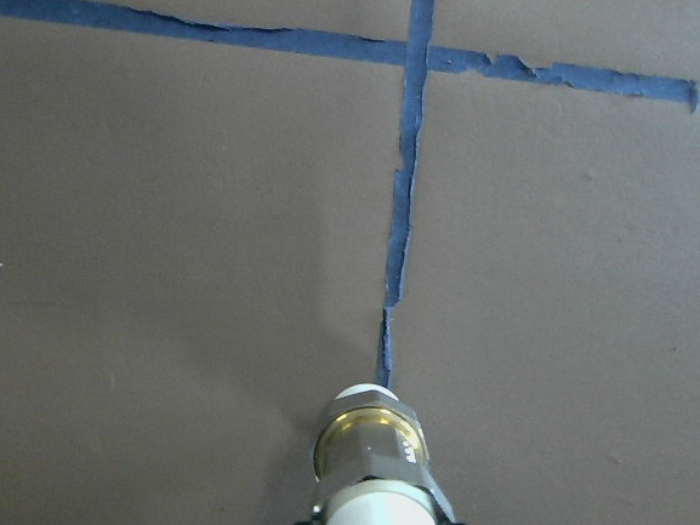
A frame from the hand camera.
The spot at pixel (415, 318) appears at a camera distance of 0.241 m.
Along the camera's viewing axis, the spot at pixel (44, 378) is 0.224 m out.
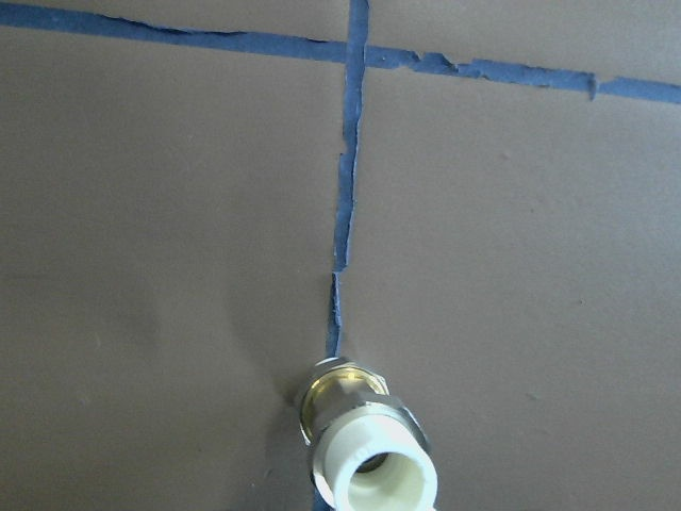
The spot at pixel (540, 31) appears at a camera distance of 0.253 m.
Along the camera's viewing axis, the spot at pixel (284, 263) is 0.240 m out.
